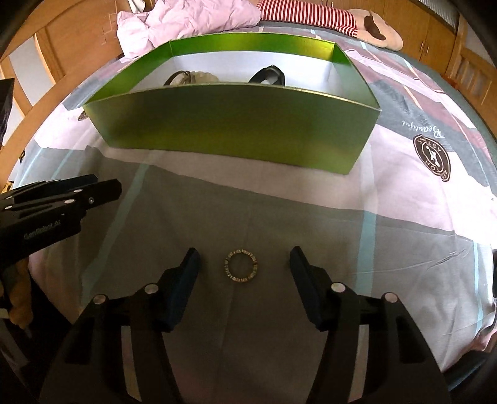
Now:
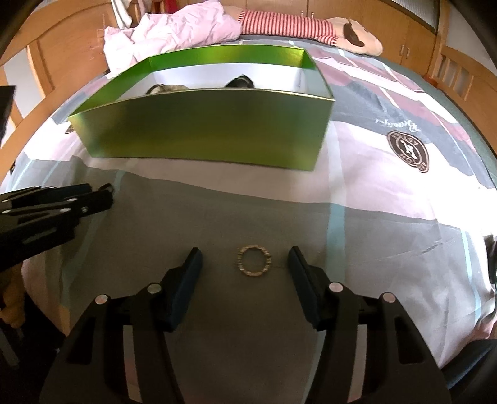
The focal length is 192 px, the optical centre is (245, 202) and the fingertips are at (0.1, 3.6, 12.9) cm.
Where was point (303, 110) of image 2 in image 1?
[346, 116]
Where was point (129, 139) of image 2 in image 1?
[151, 129]
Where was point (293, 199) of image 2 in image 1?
[329, 204]
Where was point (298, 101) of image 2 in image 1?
[341, 106]
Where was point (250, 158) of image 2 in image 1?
[286, 158]
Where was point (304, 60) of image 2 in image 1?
[335, 55]
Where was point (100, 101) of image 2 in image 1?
[116, 89]
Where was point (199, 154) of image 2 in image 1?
[234, 152]
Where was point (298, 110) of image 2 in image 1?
[339, 115]
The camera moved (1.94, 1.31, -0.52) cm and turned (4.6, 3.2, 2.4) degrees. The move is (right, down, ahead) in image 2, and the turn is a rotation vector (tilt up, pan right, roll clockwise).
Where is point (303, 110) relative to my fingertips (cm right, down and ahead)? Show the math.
In image 1: (346, 116)
Lens distortion: too large to triangulate
Estimated depth ≈ 11.5 cm
Right of the camera ≈ 3.9 cm
Down from the camera ≈ -6.2 cm
Offset = (right, down, depth) - fingertips = (3.9, -6.2, 11.5) - (0.1, 3.6, 12.9) = (3.8, -9.8, -1.4) cm
Would the fingertips close on that exact spot? no
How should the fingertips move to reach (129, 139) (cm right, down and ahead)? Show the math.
In image 1: (151, 129)
Lens distortion: too large to triangulate
Estimated depth ≈ 15.7 cm
Right of the camera ≈ -11.4 cm
Down from the camera ≈ -6.2 cm
Offset = (right, down, depth) - fingertips = (-11.4, -6.2, 15.7) - (0.1, 3.6, 12.9) = (-11.5, -9.8, 2.8) cm
Would the fingertips close on that exact spot? no
